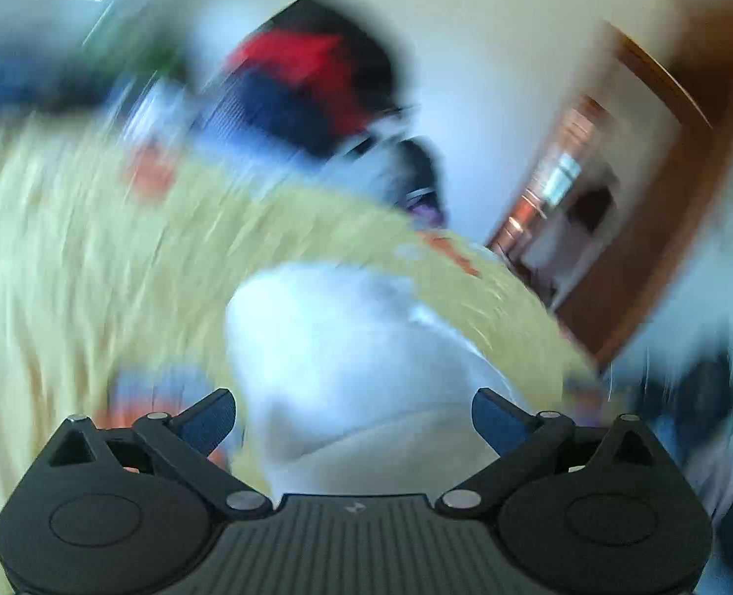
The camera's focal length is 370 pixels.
1. Where in the image can you see the pale yellow patterned cover? Return JSON.
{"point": [63, 272]}
